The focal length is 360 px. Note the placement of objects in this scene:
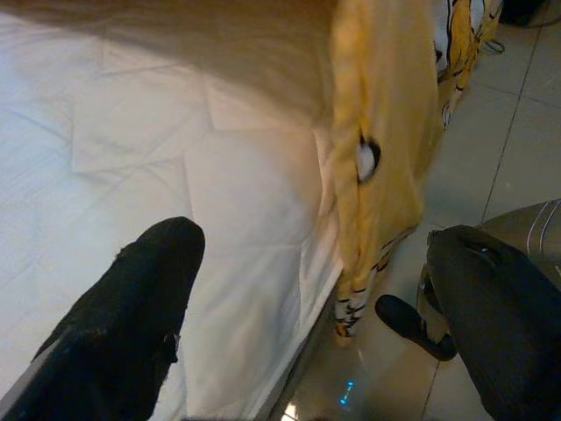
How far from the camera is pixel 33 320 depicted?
0.239 m

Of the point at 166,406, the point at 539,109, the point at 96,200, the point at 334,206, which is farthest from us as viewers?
the point at 539,109

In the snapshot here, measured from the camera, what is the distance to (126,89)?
0.329 metres

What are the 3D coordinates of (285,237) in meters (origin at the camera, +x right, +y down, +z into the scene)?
(0.001, 0.023, 0.298)

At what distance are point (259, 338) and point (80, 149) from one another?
0.218 meters

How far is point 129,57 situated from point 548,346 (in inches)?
15.33

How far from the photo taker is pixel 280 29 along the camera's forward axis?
358mm

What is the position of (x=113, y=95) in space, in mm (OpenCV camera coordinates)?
(-157, -106, 327)

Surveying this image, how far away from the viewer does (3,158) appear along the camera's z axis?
30.0 cm

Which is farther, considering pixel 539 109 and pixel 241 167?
pixel 539 109

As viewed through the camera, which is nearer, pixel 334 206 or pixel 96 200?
pixel 96 200

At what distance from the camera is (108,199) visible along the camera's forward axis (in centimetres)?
27.8

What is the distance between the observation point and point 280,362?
310 millimetres

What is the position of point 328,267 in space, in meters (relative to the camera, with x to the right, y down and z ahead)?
(0.042, 0.054, 0.335)

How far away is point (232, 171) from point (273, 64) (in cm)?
12.3

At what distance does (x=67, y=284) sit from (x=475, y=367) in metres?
0.261

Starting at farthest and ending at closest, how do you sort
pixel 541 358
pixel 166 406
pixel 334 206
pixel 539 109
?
1. pixel 539 109
2. pixel 334 206
3. pixel 166 406
4. pixel 541 358

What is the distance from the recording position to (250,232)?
0.928 feet

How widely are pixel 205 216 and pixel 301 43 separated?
0.201 m

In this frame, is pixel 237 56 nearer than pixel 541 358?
No

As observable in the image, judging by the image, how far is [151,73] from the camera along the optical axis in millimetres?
337

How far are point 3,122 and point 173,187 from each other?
17.8cm

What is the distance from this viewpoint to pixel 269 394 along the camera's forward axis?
0.304 metres
